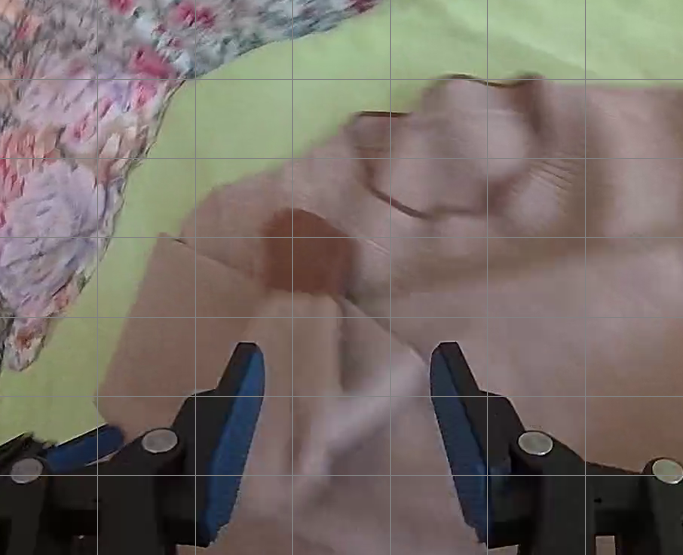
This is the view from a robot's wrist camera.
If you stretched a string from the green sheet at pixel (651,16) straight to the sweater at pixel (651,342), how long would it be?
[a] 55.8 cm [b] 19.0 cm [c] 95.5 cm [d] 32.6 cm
[b]
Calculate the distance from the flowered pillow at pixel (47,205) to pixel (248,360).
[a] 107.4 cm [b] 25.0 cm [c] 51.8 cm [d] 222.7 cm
[c]
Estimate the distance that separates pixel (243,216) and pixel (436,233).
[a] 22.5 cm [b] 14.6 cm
[b]
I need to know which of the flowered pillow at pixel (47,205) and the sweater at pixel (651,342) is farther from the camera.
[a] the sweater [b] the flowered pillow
[b]
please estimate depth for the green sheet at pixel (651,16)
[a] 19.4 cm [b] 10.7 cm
[a]
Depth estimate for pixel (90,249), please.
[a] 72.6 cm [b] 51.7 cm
[b]
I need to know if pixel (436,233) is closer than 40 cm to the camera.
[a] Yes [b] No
[a]
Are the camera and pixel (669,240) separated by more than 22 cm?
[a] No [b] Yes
[a]
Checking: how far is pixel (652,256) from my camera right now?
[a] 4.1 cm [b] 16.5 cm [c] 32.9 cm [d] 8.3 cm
[b]
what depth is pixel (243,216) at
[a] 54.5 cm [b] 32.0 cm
[b]
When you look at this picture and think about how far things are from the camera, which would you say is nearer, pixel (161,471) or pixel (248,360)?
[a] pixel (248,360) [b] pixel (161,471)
[b]
